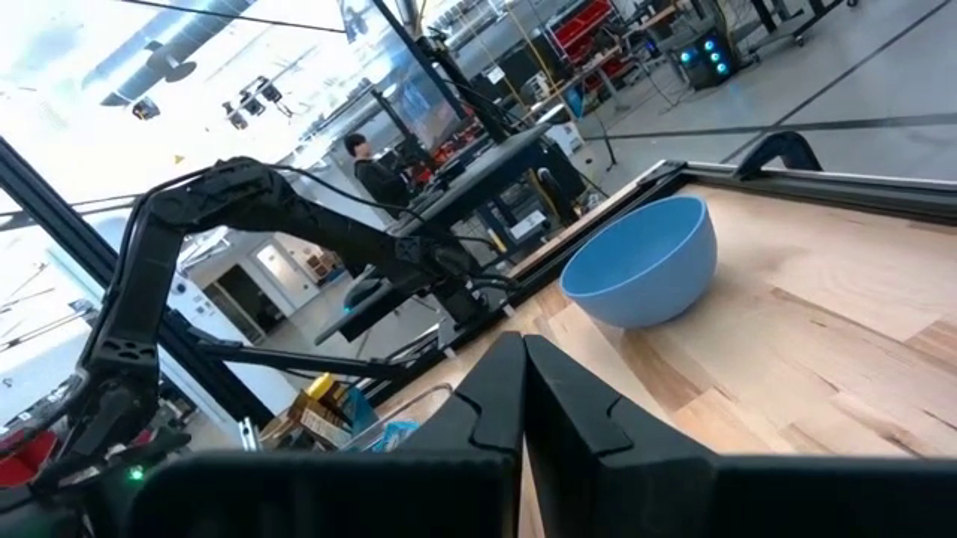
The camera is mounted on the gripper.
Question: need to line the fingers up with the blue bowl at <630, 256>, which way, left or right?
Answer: Right.

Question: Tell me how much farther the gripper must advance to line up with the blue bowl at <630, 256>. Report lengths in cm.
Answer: 39.2 cm.

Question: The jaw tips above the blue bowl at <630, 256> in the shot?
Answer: No.

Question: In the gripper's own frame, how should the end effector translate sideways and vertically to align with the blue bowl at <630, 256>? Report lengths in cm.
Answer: 14.9 cm to the right, 11.0 cm down.

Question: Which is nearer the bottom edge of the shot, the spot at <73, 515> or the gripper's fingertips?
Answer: The spot at <73, 515>.

